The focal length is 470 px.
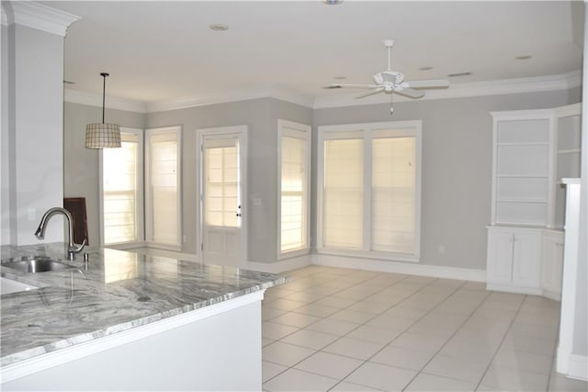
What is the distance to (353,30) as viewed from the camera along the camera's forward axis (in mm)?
4277

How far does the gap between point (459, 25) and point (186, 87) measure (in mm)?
4108

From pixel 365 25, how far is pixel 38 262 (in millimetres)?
3168

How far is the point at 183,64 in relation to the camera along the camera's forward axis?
5.55 meters

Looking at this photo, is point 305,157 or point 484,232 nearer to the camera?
point 484,232

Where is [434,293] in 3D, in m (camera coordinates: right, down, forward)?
(1.77, 1.22, 5.96)

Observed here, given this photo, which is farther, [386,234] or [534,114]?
[386,234]

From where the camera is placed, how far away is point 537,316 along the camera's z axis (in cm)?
497

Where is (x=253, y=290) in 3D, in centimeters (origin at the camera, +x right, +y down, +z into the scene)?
(-20, 46, 232)

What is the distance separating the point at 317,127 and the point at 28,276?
5.80 m

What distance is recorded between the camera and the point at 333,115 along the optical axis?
7668mm

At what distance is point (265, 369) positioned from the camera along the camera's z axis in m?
3.55

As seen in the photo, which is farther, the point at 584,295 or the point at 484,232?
the point at 484,232

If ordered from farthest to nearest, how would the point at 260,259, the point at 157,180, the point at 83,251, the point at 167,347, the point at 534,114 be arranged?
the point at 157,180
the point at 260,259
the point at 534,114
the point at 83,251
the point at 167,347

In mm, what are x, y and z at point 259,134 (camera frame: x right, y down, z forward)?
(-513, -910, 7031)

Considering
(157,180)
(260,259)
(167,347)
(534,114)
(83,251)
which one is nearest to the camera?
(167,347)

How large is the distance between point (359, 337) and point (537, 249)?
2906 mm

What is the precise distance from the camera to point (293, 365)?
11.9 feet

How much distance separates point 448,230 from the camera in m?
6.79

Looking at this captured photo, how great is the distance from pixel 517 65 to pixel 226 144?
4163mm

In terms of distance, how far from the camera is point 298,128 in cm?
747

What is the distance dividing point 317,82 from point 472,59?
2.09 meters

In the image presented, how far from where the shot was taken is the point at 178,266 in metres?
2.83
